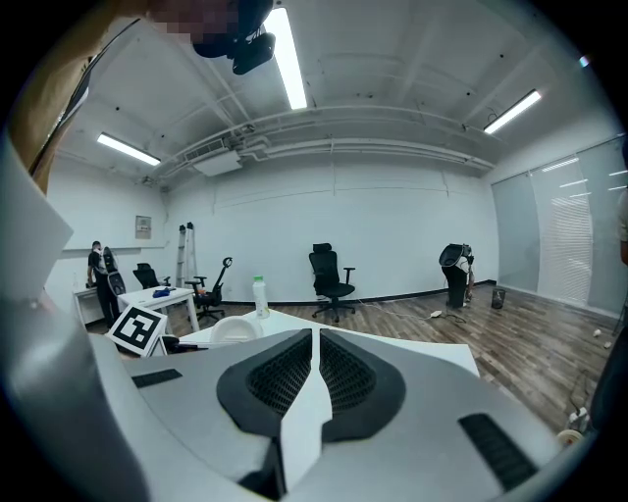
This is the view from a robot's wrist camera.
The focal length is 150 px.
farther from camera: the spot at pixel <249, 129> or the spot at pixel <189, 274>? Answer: the spot at pixel <189, 274>
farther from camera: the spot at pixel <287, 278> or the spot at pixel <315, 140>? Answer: the spot at pixel <287, 278>
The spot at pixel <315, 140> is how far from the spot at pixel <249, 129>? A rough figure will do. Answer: 3 feet
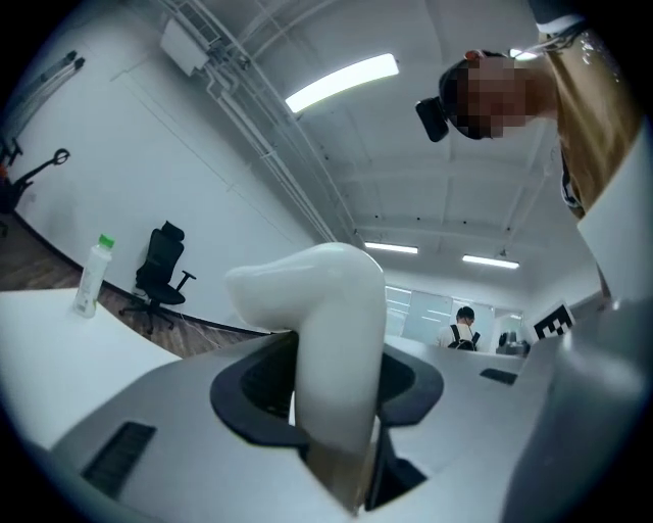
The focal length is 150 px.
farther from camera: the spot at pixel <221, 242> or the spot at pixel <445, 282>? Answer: the spot at pixel <445, 282>
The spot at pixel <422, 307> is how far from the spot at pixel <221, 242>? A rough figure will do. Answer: 15 feet
